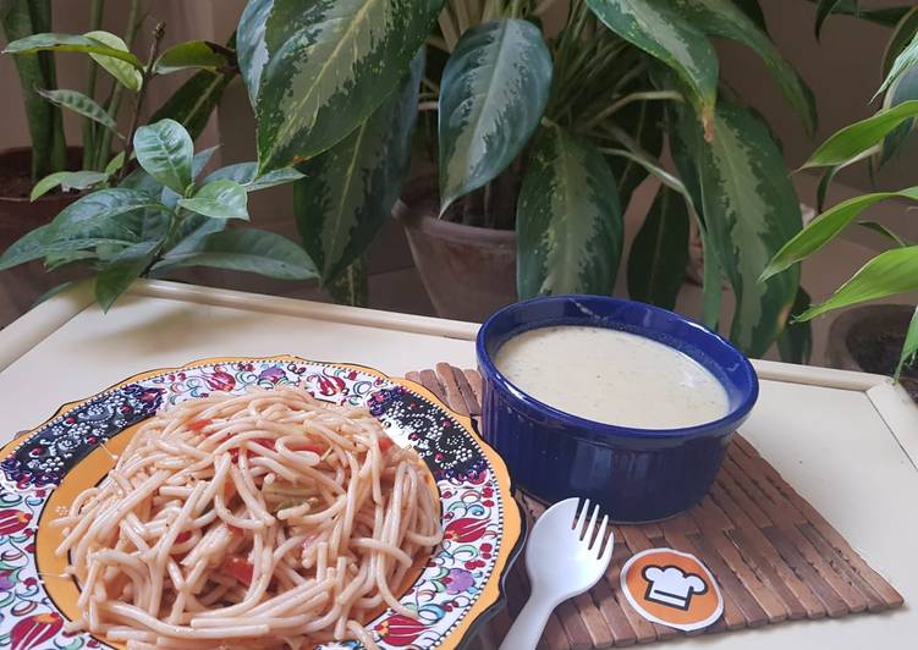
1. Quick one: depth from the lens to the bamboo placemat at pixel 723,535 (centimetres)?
58.6 cm.
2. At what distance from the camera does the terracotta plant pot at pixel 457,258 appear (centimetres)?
90.5 cm.
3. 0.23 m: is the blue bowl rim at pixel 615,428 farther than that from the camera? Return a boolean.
True
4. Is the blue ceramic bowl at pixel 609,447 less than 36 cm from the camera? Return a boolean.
False
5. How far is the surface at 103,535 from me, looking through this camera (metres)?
0.526 m.
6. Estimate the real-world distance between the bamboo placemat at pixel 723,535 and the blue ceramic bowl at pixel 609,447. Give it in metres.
0.079 m.
